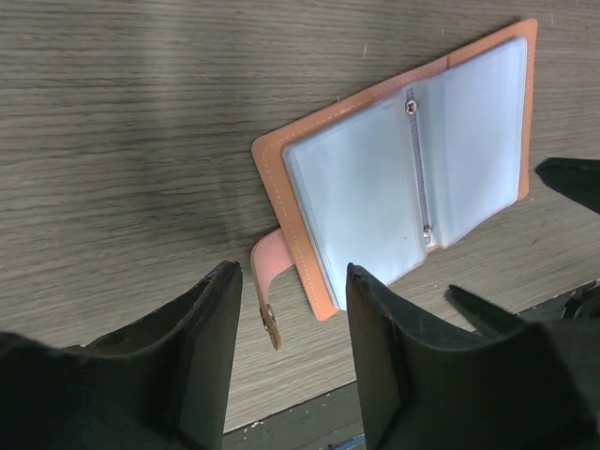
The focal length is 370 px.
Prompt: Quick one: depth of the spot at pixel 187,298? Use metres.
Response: Estimated at 0.102 metres.

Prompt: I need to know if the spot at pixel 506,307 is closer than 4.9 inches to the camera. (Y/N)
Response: N

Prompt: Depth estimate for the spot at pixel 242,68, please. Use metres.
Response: 0.132 metres from the camera.

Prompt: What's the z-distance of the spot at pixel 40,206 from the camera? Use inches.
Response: I'd say 4.7 inches.

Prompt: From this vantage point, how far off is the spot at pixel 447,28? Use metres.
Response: The depth is 0.165 metres.

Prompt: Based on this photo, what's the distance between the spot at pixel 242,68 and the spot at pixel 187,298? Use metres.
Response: Straight line: 0.083 metres.

